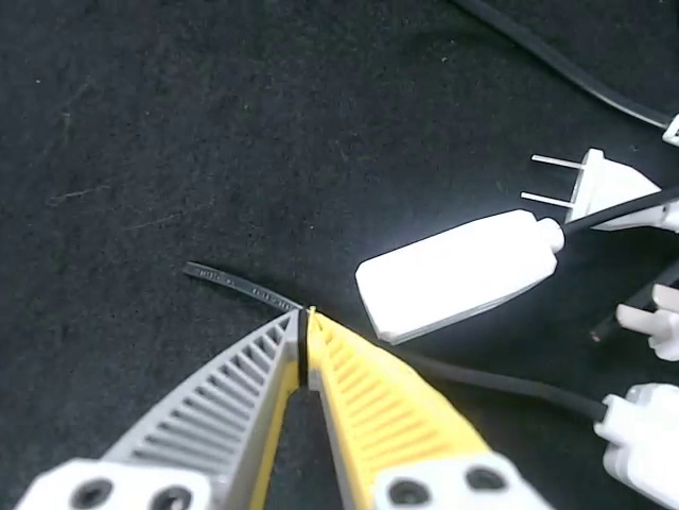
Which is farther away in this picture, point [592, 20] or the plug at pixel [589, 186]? Point [592, 20] sits farther back.
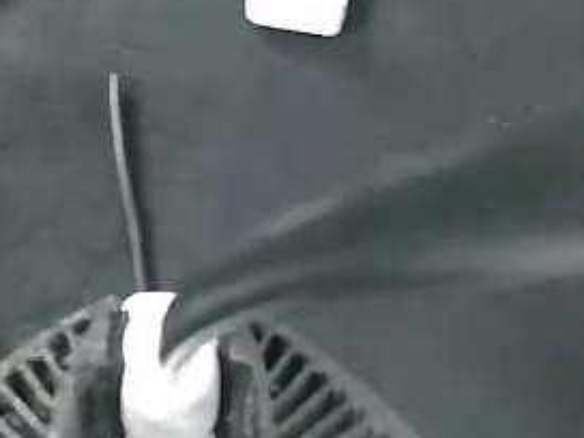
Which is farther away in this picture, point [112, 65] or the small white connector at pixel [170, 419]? Point [112, 65] sits farther back.
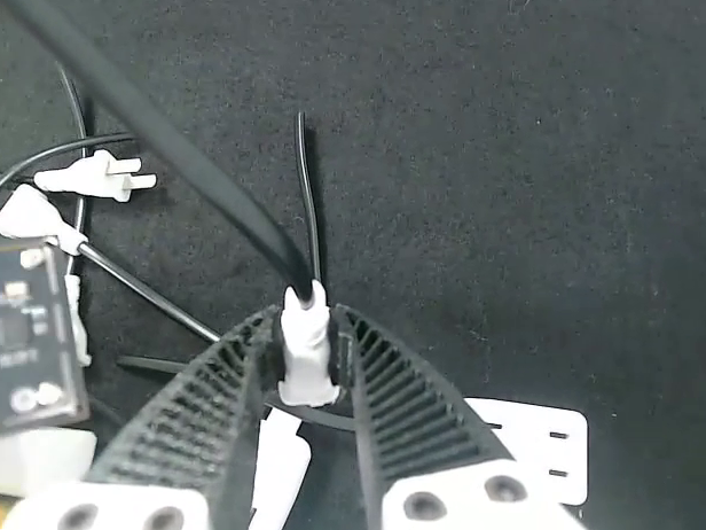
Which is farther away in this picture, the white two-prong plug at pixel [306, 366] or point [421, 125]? Point [421, 125] sits farther back.
